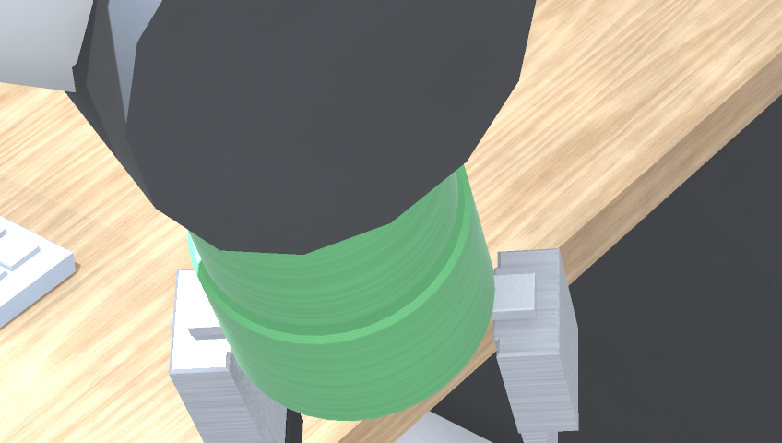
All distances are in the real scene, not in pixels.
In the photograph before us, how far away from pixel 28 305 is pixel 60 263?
2.2cm

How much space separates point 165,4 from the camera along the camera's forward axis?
1.933ft

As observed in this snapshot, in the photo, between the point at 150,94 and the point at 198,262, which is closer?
the point at 150,94

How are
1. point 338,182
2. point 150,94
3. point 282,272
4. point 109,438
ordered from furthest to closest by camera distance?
point 109,438 → point 282,272 → point 338,182 → point 150,94

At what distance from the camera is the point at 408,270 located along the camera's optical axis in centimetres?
73.7

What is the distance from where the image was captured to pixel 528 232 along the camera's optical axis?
117.7 centimetres

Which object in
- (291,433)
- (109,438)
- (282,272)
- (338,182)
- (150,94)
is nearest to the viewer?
(150,94)

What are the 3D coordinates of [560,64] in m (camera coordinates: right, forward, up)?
(0.076, 1.271, 0.071)

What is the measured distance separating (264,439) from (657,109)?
1.426 feet

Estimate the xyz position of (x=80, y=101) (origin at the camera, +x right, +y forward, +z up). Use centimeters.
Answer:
(-7.0, 63.8, 2.7)

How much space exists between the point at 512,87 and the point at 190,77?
8.5 cm

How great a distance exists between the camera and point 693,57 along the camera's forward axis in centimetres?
127.2

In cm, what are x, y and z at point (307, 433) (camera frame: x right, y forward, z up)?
(-3.2, 108.4, -8.1)

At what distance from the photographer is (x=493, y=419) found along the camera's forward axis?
2.06 m

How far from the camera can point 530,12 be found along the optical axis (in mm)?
641

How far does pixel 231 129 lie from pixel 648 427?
136.3 centimetres

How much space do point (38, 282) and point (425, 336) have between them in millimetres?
412

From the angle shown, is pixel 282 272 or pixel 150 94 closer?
pixel 150 94

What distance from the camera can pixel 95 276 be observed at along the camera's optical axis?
45.74 inches

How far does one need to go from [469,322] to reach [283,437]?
11.9 cm

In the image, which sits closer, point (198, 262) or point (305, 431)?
point (198, 262)

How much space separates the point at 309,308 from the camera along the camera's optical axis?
73.6 cm

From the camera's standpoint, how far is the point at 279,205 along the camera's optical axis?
25.03 inches
